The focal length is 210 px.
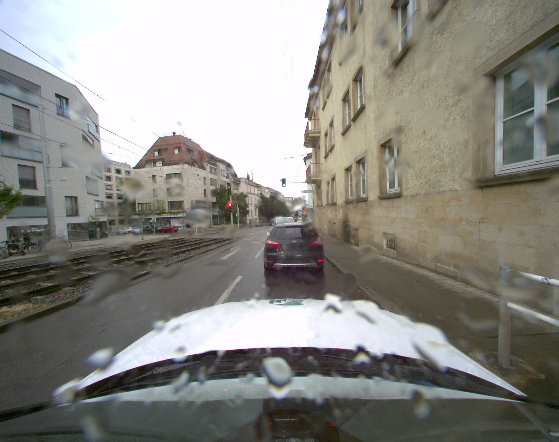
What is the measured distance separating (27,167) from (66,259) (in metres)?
19.6

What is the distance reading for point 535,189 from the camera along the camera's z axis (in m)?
2.88

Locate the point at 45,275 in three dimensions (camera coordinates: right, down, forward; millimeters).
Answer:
(-7454, 1718, 6547)

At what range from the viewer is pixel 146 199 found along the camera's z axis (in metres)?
49.3

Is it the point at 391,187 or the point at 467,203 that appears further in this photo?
the point at 391,187

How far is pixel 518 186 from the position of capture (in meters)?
3.09

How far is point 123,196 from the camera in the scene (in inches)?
2775

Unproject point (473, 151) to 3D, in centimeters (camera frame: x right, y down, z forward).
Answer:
(342, -120, 376)

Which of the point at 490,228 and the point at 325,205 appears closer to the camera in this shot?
the point at 490,228

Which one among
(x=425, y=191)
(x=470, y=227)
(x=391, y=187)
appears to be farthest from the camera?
(x=391, y=187)

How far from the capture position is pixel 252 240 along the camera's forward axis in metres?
16.7

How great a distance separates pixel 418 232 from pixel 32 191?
33441mm

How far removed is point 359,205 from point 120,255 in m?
12.7

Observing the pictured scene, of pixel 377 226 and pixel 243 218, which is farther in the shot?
pixel 243 218

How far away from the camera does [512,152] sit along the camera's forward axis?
373 cm

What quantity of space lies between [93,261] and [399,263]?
12.9 metres

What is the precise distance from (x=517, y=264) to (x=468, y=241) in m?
0.86

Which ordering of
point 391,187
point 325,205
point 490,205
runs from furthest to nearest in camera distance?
point 325,205 → point 391,187 → point 490,205

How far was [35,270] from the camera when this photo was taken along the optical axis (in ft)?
28.1

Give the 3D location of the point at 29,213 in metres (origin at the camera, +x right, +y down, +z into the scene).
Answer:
(-25.62, -0.60, 21.13)

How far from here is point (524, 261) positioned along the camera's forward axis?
3055 mm

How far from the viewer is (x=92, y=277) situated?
640 cm

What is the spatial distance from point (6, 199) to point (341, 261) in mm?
22396
